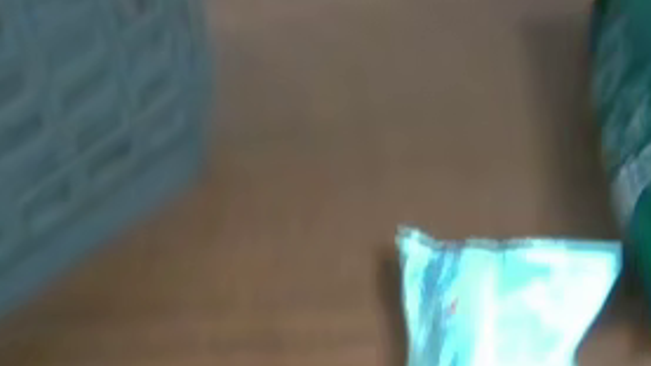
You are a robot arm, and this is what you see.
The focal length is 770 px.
* **measured depth of point (92, 217):** 35.8 cm
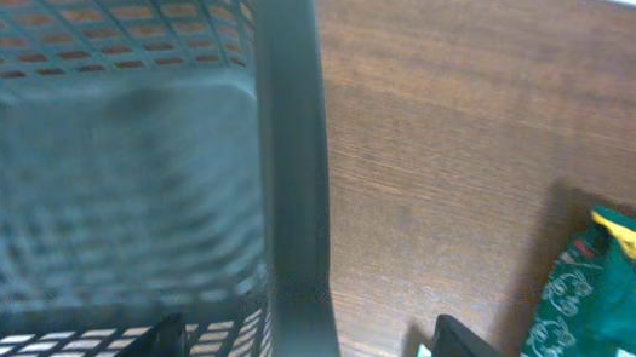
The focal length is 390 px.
* **measured depth of point (62, 69):** 35.1 cm
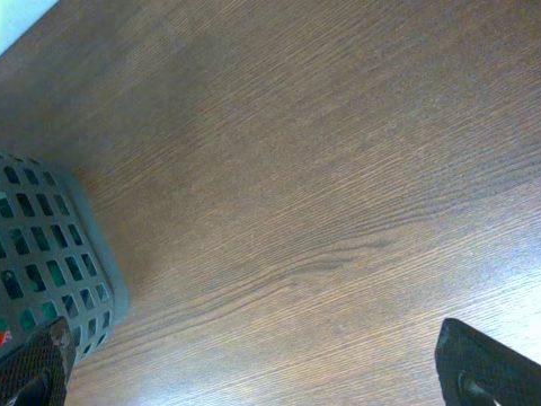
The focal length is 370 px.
* **measured depth of point (404, 187):** 33.3 cm
